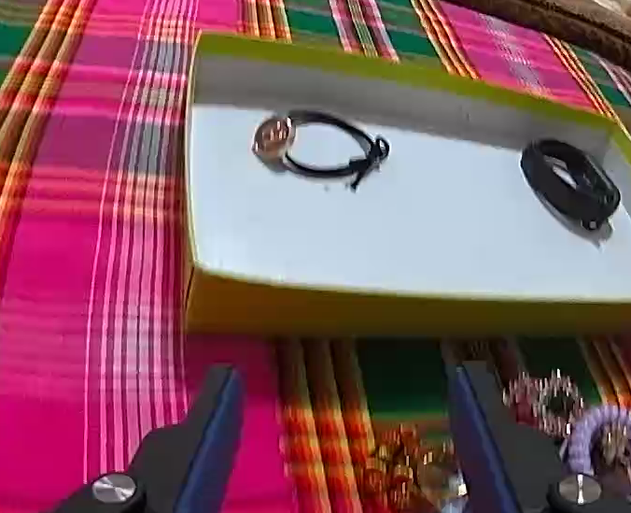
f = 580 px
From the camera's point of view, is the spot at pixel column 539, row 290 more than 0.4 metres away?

no

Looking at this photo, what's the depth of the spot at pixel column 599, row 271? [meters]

0.282 metres

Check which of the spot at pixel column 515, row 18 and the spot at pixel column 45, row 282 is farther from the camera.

the spot at pixel column 515, row 18

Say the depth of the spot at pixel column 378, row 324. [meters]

0.202 metres

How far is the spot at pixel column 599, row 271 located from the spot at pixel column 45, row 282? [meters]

0.265 metres

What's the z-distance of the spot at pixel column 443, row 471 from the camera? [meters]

0.185 metres

